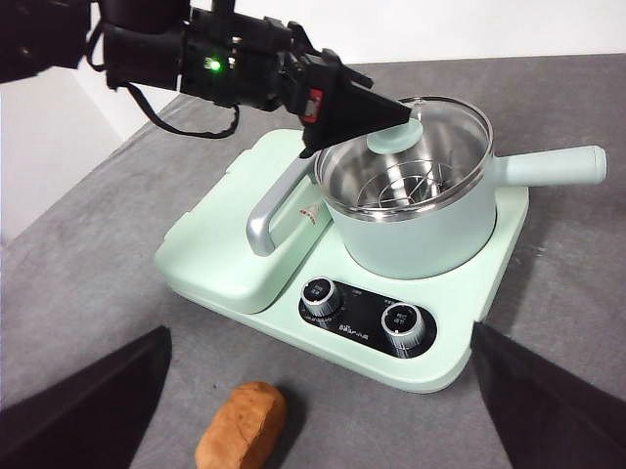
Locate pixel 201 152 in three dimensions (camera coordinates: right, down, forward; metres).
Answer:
(-0.219, -0.148, 0.814)

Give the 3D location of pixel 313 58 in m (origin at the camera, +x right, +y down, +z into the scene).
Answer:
(-0.005, -0.126, 0.317)

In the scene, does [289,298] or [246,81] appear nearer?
[246,81]

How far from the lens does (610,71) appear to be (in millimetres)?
605

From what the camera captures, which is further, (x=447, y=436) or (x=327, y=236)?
(x=327, y=236)

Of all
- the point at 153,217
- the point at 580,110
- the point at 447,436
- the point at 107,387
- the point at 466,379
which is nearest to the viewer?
the point at 107,387

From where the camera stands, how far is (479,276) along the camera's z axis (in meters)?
0.386

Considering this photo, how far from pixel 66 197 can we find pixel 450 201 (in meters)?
0.786

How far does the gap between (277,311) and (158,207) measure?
394 mm

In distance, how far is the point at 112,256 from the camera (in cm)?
67.6

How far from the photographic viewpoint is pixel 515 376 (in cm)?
9.7

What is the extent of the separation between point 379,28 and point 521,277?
0.552 m

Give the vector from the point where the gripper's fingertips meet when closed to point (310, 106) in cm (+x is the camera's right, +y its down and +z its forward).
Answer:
(-0.9, -12.4, 20.5)

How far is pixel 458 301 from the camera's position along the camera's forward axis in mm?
375

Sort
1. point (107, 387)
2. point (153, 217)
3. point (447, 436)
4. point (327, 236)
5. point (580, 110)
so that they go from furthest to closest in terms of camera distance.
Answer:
point (153, 217) → point (580, 110) → point (327, 236) → point (447, 436) → point (107, 387)

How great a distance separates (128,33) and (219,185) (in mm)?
289

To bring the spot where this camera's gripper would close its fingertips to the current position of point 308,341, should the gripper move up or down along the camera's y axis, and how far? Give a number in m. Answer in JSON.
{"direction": "down", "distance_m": 0.068}

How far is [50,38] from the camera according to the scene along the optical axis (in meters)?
0.276

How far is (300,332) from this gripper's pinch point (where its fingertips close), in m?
0.289

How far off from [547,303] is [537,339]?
0.040 metres

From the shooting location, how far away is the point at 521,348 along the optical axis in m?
0.105

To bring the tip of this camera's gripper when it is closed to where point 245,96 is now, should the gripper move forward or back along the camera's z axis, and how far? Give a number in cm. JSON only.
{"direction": "forward", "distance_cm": 19.9}

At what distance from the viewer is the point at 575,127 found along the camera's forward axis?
55.4 cm

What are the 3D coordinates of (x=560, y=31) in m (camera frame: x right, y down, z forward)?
(0.352, -0.296, 0.649)

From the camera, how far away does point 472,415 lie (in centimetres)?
36.3

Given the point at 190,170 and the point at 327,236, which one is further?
the point at 190,170

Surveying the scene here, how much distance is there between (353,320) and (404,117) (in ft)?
0.593
